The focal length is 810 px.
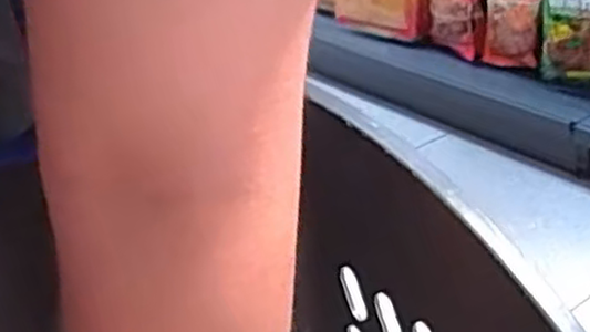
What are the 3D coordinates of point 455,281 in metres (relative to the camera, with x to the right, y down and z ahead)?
(0.065, 0.046, 0.319)

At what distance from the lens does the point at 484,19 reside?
5.598ft

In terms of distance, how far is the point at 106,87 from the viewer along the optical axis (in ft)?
0.824

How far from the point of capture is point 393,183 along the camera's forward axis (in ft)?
1.109

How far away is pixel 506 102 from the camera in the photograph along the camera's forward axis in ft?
5.476

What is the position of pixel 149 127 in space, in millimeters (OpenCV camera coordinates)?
(-40, -10, 251)

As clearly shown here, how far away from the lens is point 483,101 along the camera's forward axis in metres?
1.714

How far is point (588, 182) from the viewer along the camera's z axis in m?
1.489

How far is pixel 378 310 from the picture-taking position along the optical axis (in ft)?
1.246

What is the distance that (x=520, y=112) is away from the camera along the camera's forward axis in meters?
1.638

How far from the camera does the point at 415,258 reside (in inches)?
13.38
